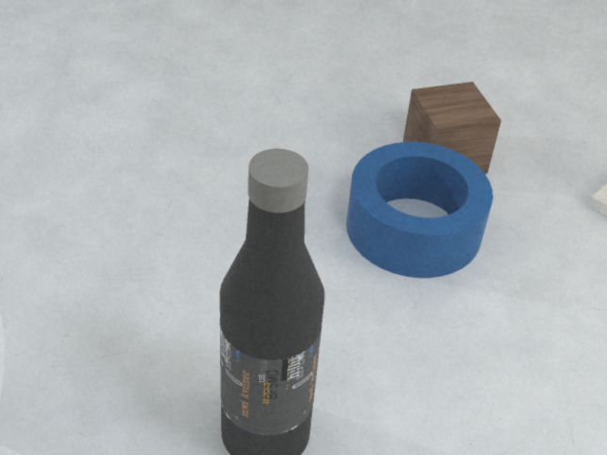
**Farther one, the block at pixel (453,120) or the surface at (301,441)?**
the block at pixel (453,120)

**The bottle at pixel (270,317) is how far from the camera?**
about 18.9 inches

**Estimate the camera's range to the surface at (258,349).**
about 19.5 inches

